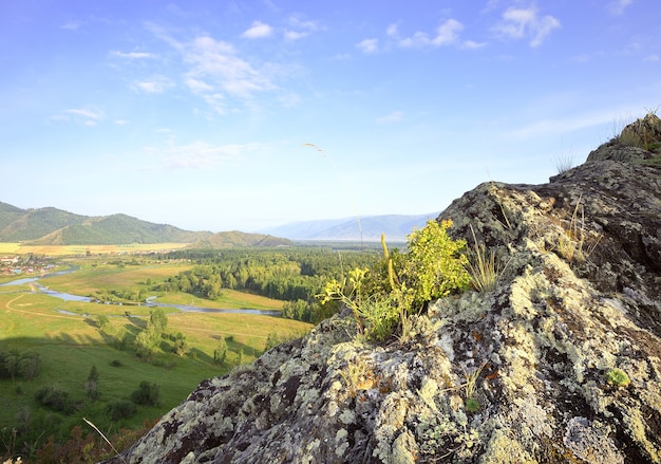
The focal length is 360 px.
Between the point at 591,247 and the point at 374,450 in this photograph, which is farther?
the point at 591,247

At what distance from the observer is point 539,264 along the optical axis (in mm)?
4766

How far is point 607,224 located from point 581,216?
0.39 m

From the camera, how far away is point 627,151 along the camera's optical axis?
373 inches

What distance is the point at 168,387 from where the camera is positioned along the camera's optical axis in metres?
69.0

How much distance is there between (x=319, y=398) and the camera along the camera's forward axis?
13.0 feet

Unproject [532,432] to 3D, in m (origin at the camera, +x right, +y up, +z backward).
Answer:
(1.68, -1.67, -3.02)

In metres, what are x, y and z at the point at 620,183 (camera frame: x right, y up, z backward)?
(5.54, 0.93, -6.93)

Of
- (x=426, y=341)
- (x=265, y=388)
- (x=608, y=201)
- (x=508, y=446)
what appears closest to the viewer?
(x=508, y=446)

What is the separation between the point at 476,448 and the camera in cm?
300

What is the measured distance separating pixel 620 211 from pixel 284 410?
6135mm

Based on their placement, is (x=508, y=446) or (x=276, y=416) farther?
(x=276, y=416)

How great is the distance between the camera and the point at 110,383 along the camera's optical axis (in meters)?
68.9

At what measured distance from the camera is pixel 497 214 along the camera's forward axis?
630cm

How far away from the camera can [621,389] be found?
125 inches

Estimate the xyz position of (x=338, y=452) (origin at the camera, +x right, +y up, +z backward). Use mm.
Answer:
(74, -2062, -3391)

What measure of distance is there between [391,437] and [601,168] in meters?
7.48

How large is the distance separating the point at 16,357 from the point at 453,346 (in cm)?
9269

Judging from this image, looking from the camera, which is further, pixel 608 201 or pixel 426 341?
pixel 608 201

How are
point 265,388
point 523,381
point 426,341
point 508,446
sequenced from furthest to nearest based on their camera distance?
1. point 265,388
2. point 426,341
3. point 523,381
4. point 508,446

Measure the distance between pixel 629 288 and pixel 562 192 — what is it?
2.38 metres

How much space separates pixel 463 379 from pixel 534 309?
1.25m

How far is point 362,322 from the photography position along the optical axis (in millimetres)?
5480
